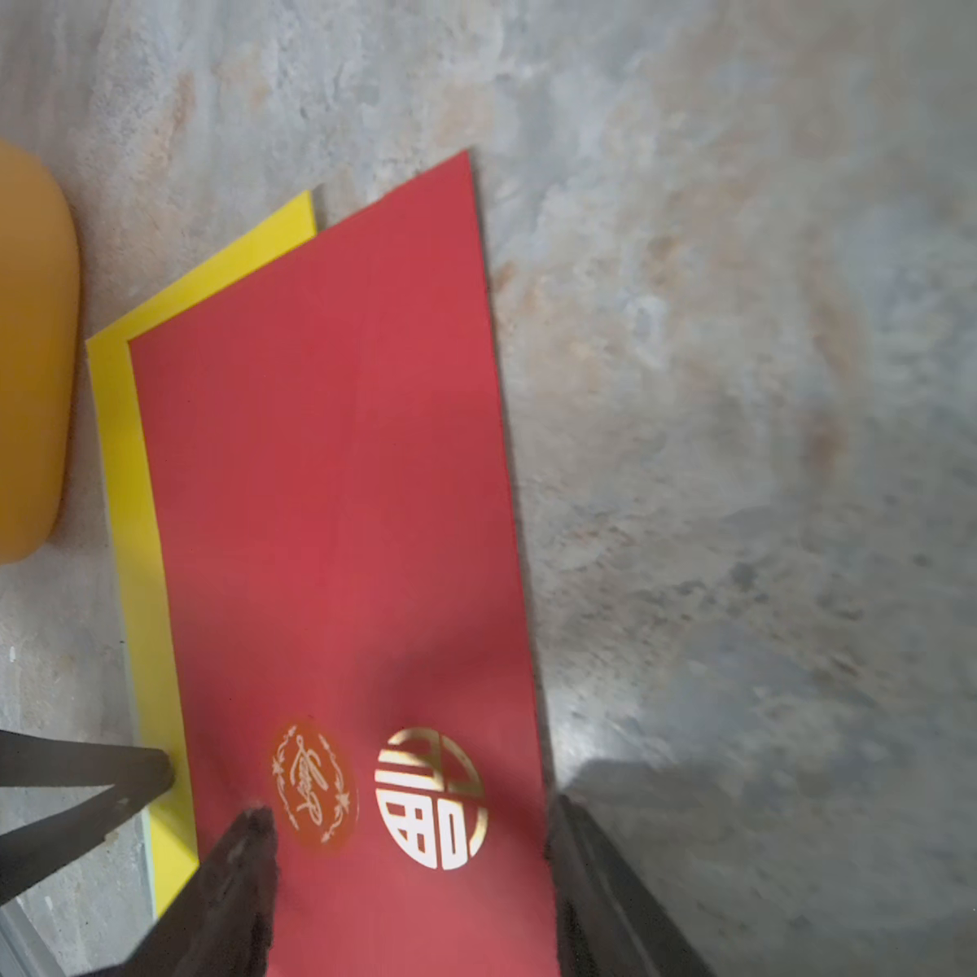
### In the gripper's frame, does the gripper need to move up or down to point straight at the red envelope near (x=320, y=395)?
up

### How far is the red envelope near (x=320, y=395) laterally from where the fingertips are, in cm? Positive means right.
-2.1

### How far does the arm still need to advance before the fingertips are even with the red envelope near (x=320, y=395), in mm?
61

